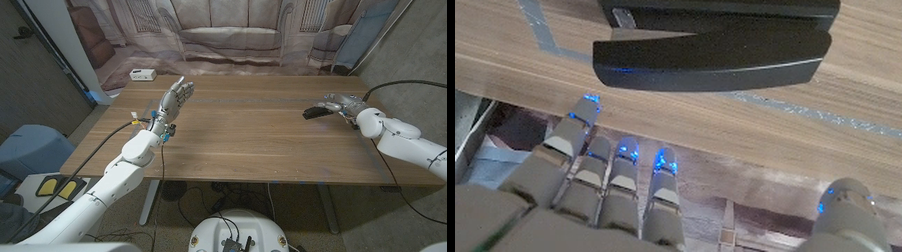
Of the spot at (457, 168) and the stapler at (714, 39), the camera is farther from the spot at (457, 168).
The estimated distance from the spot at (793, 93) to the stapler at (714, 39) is 14 cm.
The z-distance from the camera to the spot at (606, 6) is 22 cm.
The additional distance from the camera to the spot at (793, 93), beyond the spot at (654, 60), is 11 cm.
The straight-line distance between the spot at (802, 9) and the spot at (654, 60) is 9 cm.
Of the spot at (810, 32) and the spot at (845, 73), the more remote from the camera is the spot at (845, 73).
